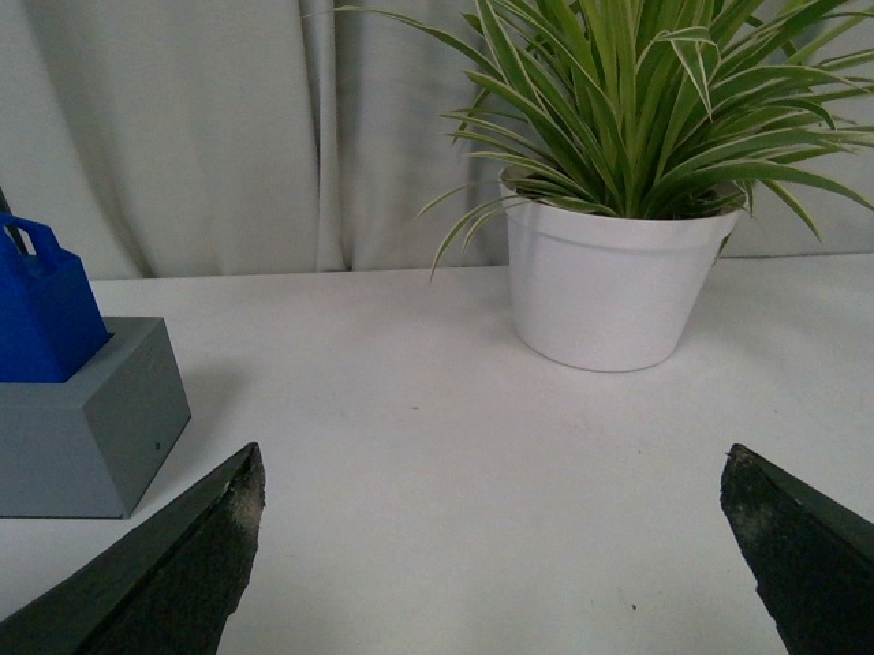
Input: What vertical jog, in the gripper's frame, puts the fingertips in line with the spiky green plant seen at 632,108? In millimeters, please.
Output: Nudge it 20 millimeters up.
Input: Along the approach vector, what's the offset from the TCP to the white pot seen at 605,287? In millimeters, please.
Output: That'd be 283 millimeters.
Input: How far should the hand move laterally to line up with the spiky green plant seen at 632,108? In millimeters, please.
Output: My estimate is 120 millimeters to the right.
